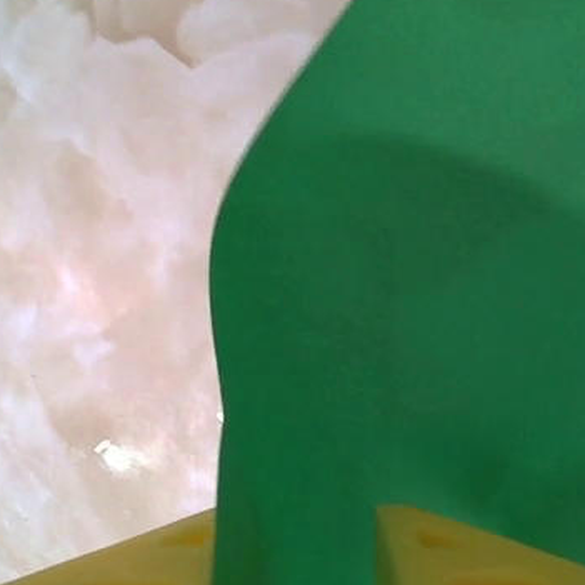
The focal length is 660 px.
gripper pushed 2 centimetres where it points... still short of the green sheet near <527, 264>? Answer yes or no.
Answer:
yes
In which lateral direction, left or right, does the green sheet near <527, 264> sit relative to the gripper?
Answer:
right
